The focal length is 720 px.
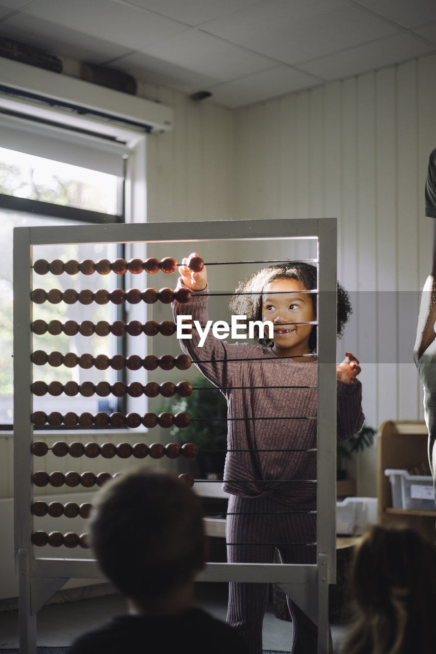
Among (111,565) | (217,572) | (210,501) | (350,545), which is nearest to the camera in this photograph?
(111,565)

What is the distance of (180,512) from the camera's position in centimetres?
101

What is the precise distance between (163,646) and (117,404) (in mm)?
2809

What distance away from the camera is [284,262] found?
1969mm

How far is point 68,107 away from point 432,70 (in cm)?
172

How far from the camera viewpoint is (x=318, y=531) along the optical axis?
1.69 metres

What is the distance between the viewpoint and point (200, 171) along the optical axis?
3.99 m

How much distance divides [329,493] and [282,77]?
260 centimetres

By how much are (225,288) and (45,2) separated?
1463 mm

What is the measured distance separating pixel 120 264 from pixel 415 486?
5.83 feet

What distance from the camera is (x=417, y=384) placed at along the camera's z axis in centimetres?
339

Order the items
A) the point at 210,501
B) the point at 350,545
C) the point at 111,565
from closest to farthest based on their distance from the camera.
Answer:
the point at 111,565 → the point at 350,545 → the point at 210,501

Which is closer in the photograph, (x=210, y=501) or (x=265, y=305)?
(x=265, y=305)

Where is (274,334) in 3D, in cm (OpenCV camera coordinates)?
(15, 2, 190)

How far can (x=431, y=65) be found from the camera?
3342 mm

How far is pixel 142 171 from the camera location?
377cm

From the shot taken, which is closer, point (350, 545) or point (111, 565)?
point (111, 565)

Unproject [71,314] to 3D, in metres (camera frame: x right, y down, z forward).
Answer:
(-0.73, -0.06, 3.59)

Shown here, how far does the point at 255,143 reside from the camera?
4.02m

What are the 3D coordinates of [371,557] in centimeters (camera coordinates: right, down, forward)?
(22, 32, 101)

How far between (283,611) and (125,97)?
2543mm

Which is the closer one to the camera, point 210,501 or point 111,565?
point 111,565

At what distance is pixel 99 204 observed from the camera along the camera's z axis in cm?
373
